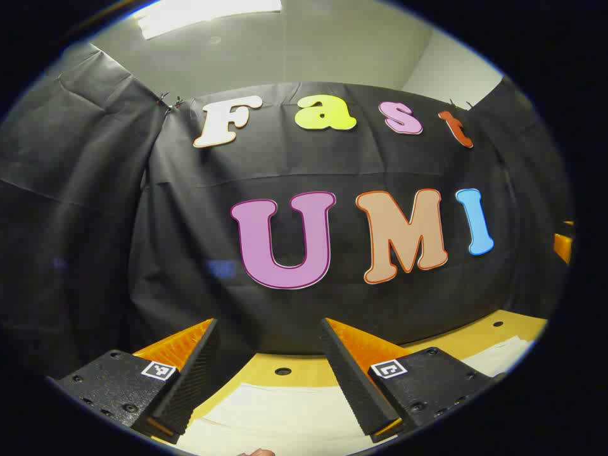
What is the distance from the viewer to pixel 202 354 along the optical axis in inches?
3.10

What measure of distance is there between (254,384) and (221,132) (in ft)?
3.168

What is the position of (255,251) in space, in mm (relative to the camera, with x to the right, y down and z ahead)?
(-142, 80, 583)

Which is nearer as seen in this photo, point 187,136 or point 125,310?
point 125,310

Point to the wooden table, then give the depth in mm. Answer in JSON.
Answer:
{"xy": [303, 370], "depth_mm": 500}

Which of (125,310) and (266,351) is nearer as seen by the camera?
(125,310)

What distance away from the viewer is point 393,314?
1.814 ft

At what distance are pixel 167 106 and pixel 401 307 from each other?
1376mm

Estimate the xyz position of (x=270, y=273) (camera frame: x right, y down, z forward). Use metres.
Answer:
(-0.097, 0.154, 0.577)

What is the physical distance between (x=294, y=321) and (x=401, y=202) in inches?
21.08

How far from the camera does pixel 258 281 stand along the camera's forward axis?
577 mm

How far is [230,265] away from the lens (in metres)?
0.582

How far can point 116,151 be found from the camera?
417 mm

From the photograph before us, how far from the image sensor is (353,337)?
107 millimetres

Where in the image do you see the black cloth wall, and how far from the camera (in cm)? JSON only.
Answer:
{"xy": [221, 209], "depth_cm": 59.2}

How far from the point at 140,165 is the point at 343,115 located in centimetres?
80.1

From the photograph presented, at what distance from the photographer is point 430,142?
63.4 cm

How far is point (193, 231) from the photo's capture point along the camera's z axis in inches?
22.70
